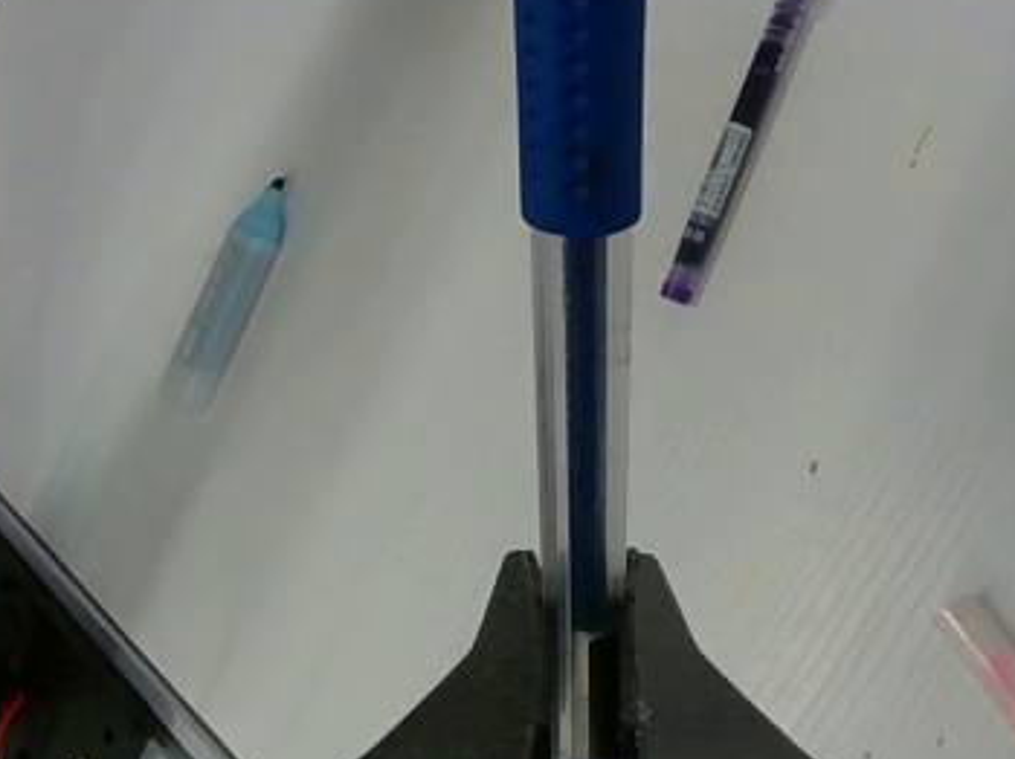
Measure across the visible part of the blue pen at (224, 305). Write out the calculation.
True size ~ 10.5 cm
Edges: (179, 410), (280, 179)
Size in pixels = sqrt((280 - 179)**2 + (410 - 179)**2) = 252 px
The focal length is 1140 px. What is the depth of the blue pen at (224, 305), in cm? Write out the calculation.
Distance from the camera = focal length * true size / size in pixels = 1140 * 10.5 / 252 = 47.5 cm
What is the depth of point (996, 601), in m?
0.30
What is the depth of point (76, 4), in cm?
56.4
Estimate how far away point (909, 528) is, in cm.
31.3
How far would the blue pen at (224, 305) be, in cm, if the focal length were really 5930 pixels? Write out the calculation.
Distance from the camera = focal length * true size / size in pixels = 5930 * 10.5 / 252 = 247.1 cm
